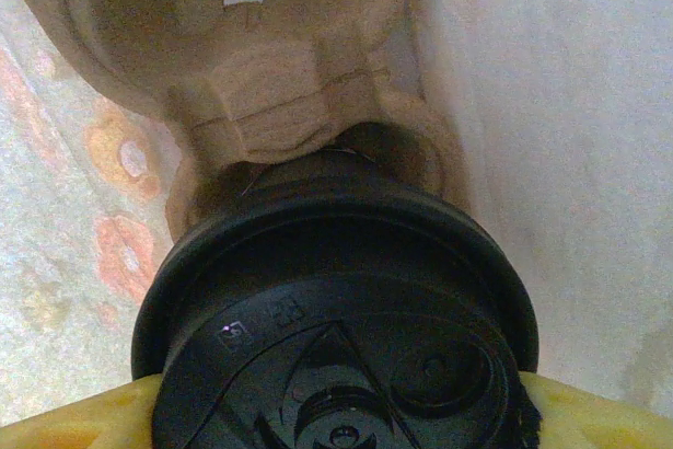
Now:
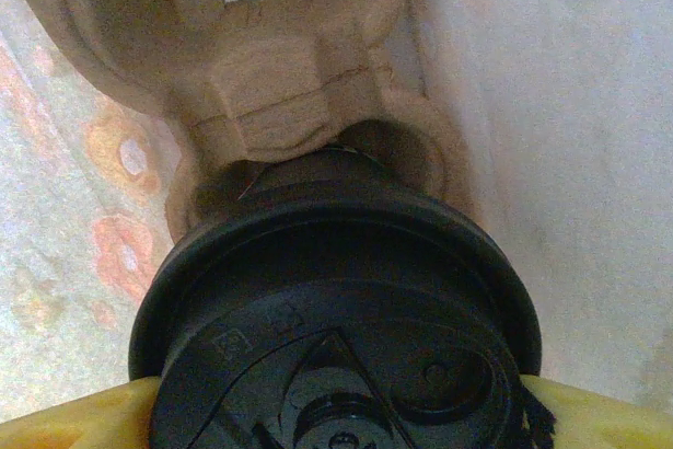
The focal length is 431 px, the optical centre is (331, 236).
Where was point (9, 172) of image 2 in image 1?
[14, 176]
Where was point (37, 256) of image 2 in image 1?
[42, 259]
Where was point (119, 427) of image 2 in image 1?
[131, 422]
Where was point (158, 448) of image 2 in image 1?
on the gripper
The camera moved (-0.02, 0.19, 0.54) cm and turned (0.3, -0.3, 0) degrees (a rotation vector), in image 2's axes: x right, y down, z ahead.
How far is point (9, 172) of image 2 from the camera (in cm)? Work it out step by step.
Match in image 1: (14, 176)
Lens distortion: small
With the camera's turn undone = (14, 176) rotated by (-0.3, 0.3, 0) degrees = (18, 179)
Parallax in x = 18 - 9 = 9 px, too small to triangulate
Depth by eye ≈ 18.6 cm
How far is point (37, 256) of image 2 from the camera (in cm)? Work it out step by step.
Match in image 1: (42, 259)
Lens distortion: small
With the camera's turn undone = (42, 259) rotated by (-0.3, 0.3, 0) degrees = (45, 261)
Parallax in x = 45 - 37 = 8 px, too small to triangulate
Depth by eye ≈ 20.9 cm
